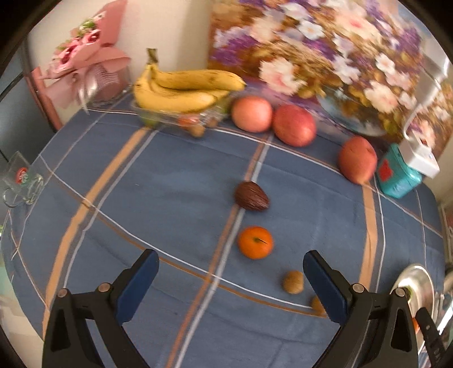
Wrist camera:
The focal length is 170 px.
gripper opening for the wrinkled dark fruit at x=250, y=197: 4.0 cm
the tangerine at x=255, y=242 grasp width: 3.7 cm
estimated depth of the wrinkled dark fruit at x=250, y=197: 20.2 cm
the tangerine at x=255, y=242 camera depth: 17.2 cm
